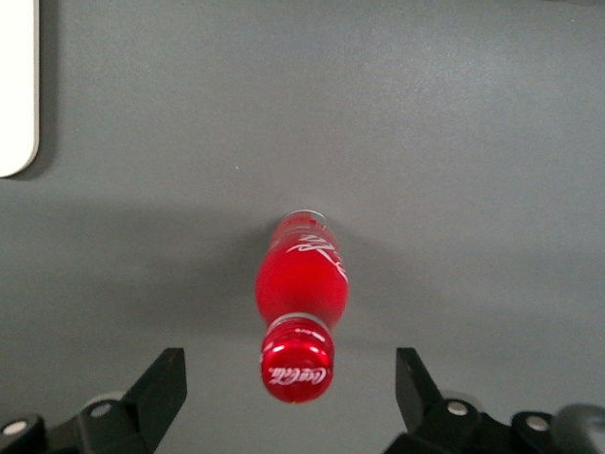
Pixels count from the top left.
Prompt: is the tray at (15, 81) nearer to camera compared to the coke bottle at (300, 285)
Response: No

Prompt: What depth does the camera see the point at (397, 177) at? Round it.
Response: 30 centimetres

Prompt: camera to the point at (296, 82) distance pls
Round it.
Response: 29 centimetres

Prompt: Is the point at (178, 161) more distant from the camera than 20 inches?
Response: No

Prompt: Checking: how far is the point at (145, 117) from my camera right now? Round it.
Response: 29 centimetres

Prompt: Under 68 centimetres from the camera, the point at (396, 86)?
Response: Yes

